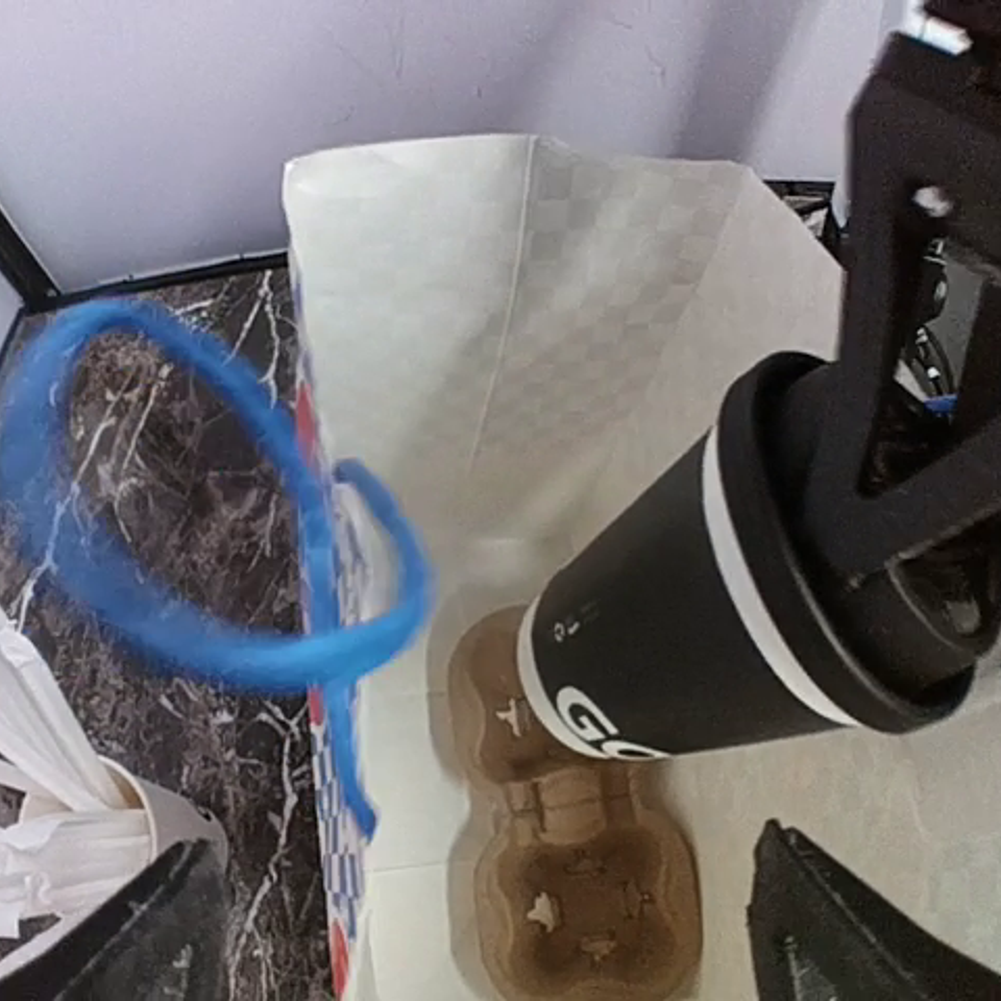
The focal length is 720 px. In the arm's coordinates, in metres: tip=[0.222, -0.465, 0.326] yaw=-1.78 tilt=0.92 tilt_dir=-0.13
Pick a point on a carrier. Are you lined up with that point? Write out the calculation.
Carrier: pixel (572, 918)
Where the gripper would land, going straight down: (541, 866)
Gap right in the picture ≈ 0.015 m
Gap up in the picture ≈ -0.029 m
Picture right, in the arm's axes = (cos(yaw), sin(yaw)) = (cos(-1.78), sin(-1.78)) = (-0.208, -0.978)
Picture up, in the arm's axes = (-sin(yaw), cos(yaw)) = (0.978, -0.208)
Move = gap right * picture right + gap up * picture up = 0.015 * (-0.208, -0.978) + (-0.029) * (0.978, -0.208) = (-0.031, -0.009) m
Goal = tip + move = (0.222, -0.465) + (-0.031, -0.009) = (0.191, -0.474) m
Length of the move = sqrt((-0.031)^2 + (-0.009)^2) = 0.032 m
Lined up (within 0.02 m)? 0.032 >= 0.02, so no
